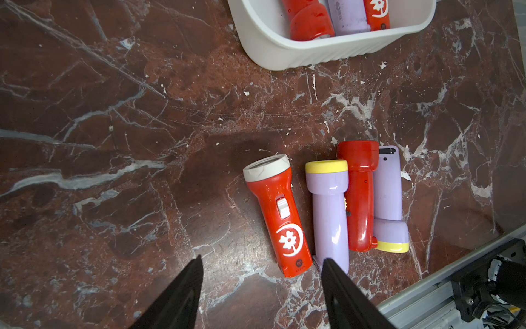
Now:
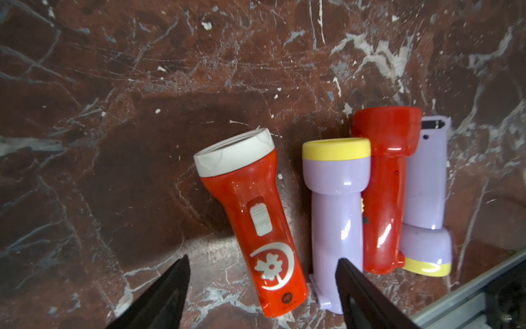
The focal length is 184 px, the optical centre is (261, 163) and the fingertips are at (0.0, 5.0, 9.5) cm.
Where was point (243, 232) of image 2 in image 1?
[271, 216]
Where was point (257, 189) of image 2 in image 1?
[280, 189]
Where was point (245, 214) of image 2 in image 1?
[274, 205]
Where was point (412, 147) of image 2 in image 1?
[374, 165]
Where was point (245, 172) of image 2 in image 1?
[273, 179]
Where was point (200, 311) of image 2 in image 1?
[239, 278]
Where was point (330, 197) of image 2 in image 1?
[323, 196]
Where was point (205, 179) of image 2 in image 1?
[249, 183]
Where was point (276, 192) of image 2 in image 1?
[291, 192]
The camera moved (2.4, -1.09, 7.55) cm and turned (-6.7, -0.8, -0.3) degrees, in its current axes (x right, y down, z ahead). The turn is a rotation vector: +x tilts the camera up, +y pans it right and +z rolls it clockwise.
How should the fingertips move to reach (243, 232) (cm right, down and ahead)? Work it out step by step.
In image 1: (271, 216)
Lens distortion: small
Corrected for the turn = (271, 216) rotated by (6.7, 0.8, 0.3) degrees = (273, 193)
Shift in y = 193 - 232 = -39 px
Pixels from centre = 193 - 163 = 30 px
Depth = (focal length · move down - pixels from centre · move ahead) / shift = (184 · (-1.09) - 30 · 7.55) / (-39) = (-200.56 - 226.5) / (-39) = -427.06 / (-39) = 11.0 cm
Right of the camera ≈ -1.1 cm
Down from the camera ≈ 3.8 cm
From the fingertips = (right, down, depth) - fingertips = (-1.1, 3.8, 11.0) - (0.0, 5.0, 9.5) = (-1.1, -1.2, 1.5) cm
Between the fingers? no
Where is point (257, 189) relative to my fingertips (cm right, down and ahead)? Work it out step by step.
In image 1: (280, 189)
Lens distortion: small
Corrected for the turn = (280, 189) rotated by (6.7, 0.8, 0.3) degrees = (282, 167)
Shift in x = 282 - 257 = 25 px
Pixels from centre = 282 - 261 = 21 px
Depth = (focal length · move right - pixels from centre · move ahead) / shift = (184 · 2.4 - 21 · 7.55) / 25 = (441.6 - 158.55) / 25 = 283.05 / 25 = 11.3 cm
Right of the camera = (x - centre x) · depth / focal length = (257 - 261) · 11.3 / 184 = -0.2 cm
Down from the camera = (y - centre y) · depth / focal length = (189 - 163) · 11.3 / 184 = 1.6 cm
From the fingertips = (right, down, depth) - fingertips = (-0.2, 1.6, 11.3) - (0.0, 5.0, 9.5) = (-0.2, -3.4, 1.8) cm
Between the fingers? no
